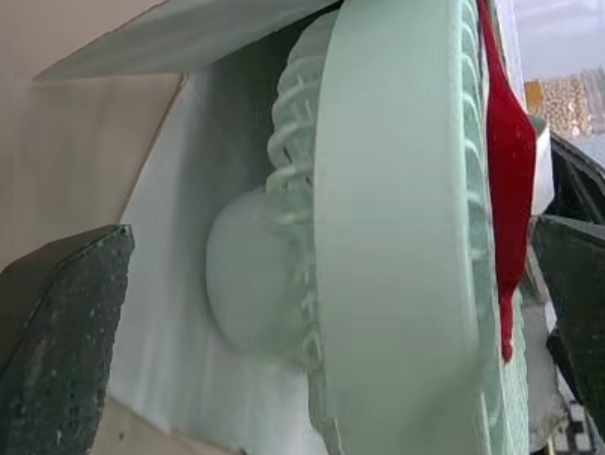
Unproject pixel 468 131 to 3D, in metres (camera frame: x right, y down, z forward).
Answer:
(0.025, -0.014, 0.088)

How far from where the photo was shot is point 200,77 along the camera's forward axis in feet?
0.551

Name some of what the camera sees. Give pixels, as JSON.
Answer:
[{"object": "red strip", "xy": [504, 163]}]

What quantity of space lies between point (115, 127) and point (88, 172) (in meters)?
0.015

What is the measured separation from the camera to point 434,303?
0.084 metres

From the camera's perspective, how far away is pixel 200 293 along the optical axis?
0.156 m

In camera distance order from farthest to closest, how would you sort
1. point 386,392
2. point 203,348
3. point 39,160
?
point 203,348 > point 39,160 > point 386,392

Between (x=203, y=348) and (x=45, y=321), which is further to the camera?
(x=203, y=348)

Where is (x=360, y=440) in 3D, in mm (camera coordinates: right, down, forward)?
(9, 32, 92)

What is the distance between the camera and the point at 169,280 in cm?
14.4

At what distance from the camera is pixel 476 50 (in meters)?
0.097

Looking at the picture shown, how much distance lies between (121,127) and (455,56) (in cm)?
8.0

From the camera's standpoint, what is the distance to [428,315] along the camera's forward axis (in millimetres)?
84

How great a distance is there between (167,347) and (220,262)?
0.026 metres

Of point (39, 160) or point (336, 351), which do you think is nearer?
point (336, 351)

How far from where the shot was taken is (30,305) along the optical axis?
65 mm

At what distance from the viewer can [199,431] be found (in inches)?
5.86
